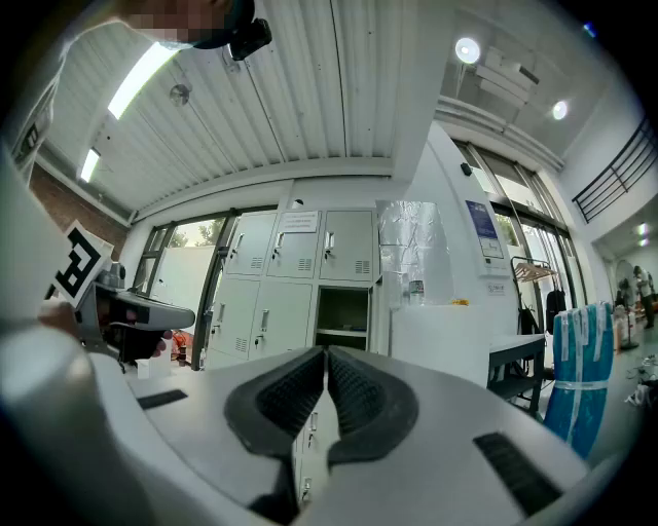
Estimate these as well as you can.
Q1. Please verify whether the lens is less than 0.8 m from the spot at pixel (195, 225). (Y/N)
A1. N

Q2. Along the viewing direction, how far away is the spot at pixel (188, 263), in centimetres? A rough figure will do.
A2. Approx. 160 cm

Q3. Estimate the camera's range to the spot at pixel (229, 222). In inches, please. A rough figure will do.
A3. Approx. 64 in

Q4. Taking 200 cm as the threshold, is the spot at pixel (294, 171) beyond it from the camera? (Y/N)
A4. N

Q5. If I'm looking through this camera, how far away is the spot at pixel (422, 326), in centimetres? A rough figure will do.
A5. Approx. 55 cm

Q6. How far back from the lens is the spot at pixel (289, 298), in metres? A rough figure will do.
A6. Approx. 0.72 m

